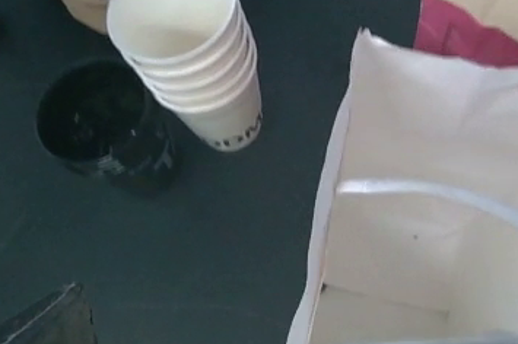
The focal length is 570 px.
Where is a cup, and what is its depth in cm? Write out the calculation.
Location: (101, 126)
Opposite edges: (58, 79), (166, 187)
Apparent span = √((166 - 58)² + (187 - 79)²) = 153 px
Real span ≈ 13.1 cm
Depth = focal length × real span / apparent span = 570 × 13.1 / 153 = 48.8 cm
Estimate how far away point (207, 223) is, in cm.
49.8
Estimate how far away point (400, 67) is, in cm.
24.6
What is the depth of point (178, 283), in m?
0.48
